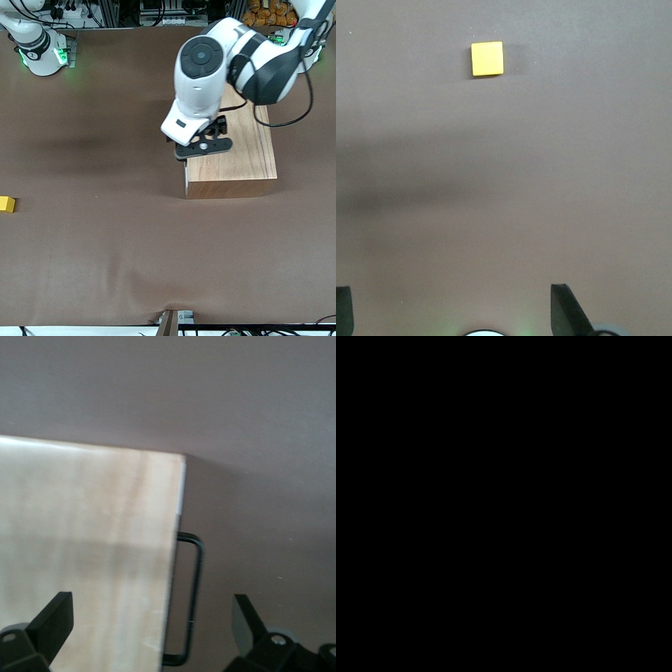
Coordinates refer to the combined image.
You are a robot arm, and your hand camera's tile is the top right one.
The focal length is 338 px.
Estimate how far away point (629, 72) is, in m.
0.575
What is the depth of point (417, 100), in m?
0.604
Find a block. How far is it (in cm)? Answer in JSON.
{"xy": [488, 59], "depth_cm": 55.0}
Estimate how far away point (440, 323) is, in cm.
73.3
